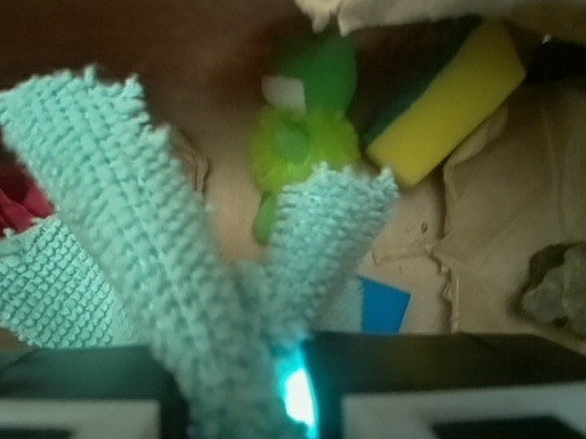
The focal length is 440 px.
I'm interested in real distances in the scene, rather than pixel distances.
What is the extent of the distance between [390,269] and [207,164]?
3.77 inches

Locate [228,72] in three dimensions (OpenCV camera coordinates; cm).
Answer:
(-2.8, -6.4, 19.0)

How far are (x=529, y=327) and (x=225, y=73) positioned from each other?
6.78 inches

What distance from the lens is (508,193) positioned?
200mm

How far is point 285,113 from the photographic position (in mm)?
164

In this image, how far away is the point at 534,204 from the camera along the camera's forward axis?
0.659ft

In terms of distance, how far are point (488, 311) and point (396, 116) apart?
96 mm

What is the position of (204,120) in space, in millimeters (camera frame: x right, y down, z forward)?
(-41, -46, 201)

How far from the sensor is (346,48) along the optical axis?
161mm

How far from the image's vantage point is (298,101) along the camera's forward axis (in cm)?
16.3

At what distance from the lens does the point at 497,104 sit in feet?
0.532

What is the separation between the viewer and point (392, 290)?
18.4 centimetres

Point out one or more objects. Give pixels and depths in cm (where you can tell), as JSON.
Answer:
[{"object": "stone", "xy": [564, 289], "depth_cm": 16.8}, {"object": "yellow sponge", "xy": [449, 101], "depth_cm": 16.3}, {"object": "blue cloth", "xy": [161, 281]}, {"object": "blue block", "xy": [378, 305], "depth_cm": 18.3}, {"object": "green toy", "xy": [302, 139], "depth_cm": 16.2}]

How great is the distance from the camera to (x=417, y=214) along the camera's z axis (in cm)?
20.6

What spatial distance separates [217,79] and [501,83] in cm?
11.2
